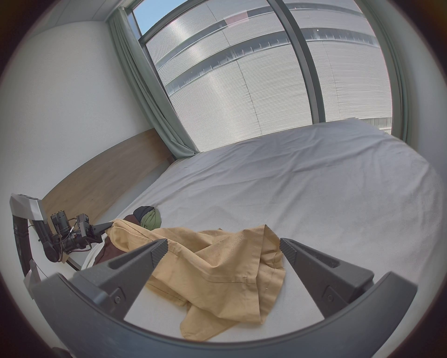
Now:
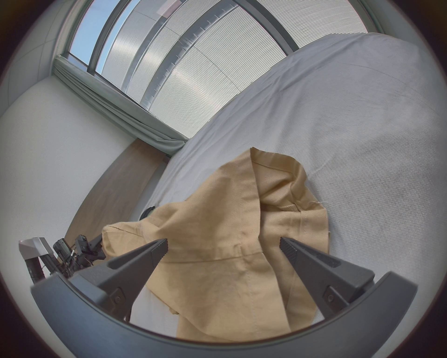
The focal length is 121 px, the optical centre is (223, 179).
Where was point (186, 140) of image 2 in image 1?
[197, 153]
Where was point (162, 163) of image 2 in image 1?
[165, 161]
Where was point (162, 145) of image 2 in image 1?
[174, 147]
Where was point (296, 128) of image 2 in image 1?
[289, 217]
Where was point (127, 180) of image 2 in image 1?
[129, 164]
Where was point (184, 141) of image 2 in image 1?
[195, 152]
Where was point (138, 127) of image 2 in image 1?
[160, 120]
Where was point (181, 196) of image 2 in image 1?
[188, 216]
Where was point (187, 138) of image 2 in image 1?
[198, 150]
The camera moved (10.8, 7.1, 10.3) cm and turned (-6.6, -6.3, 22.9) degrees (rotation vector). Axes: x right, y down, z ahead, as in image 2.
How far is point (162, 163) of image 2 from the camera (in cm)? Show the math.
Same point in image 1: (165, 161)
Lens distortion: too large to triangulate
Estimated depth ≈ 129.1 cm
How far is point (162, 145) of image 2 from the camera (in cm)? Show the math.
Same point in image 1: (174, 147)
Lens distortion: too large to triangulate
Estimated depth ≈ 115.8 cm
